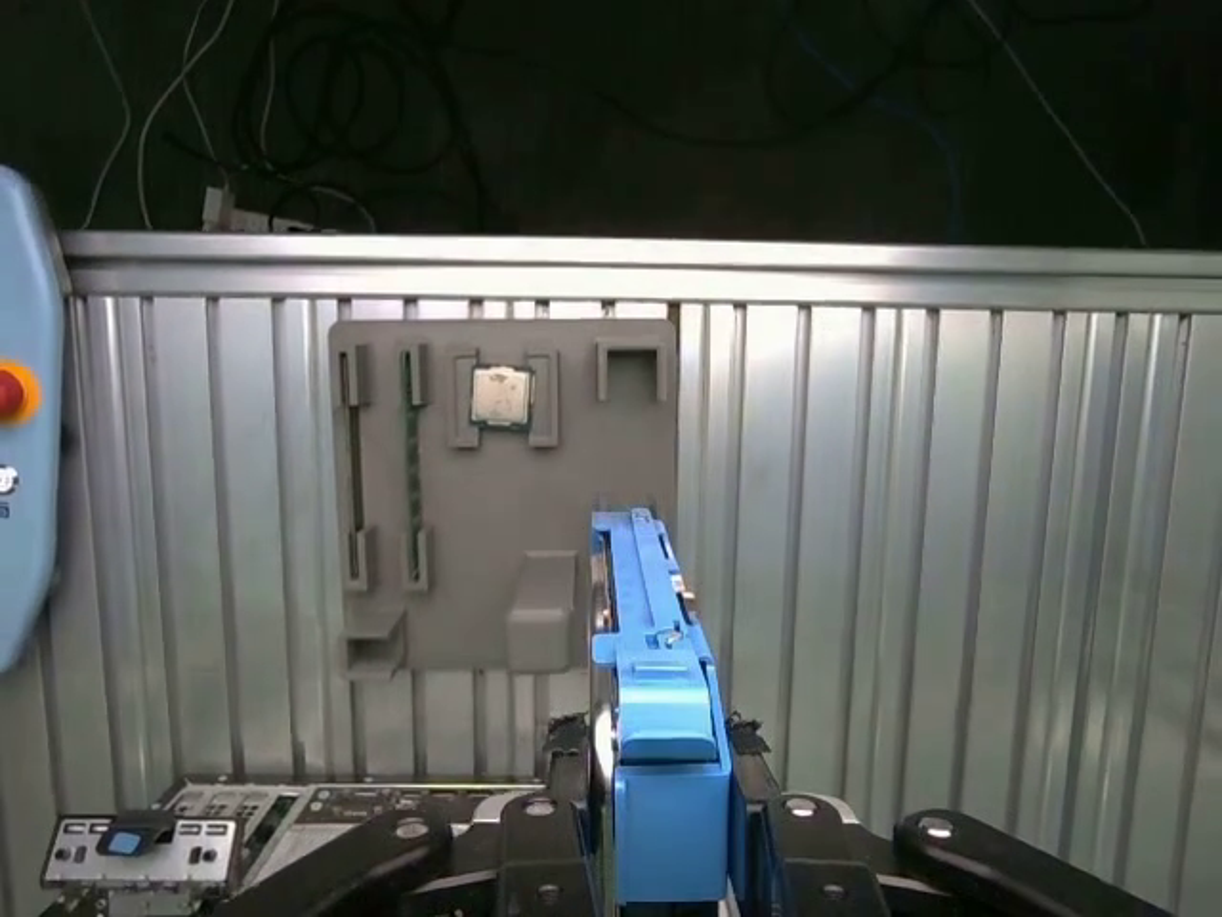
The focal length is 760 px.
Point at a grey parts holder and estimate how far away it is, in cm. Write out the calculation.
Position in the image: (485, 434)
Endpoints: (503, 322), (506, 668)
Span in the image = √((506 - 503)² + (668 - 322)²) = 346 px
Real span ≈ 21.4 cm
Depth = focal length · real span / span in the image = 760 · 21.4 / 346 = 47.0 cm
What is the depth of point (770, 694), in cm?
48.7
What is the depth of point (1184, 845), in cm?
50.9
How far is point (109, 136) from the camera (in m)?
1.211
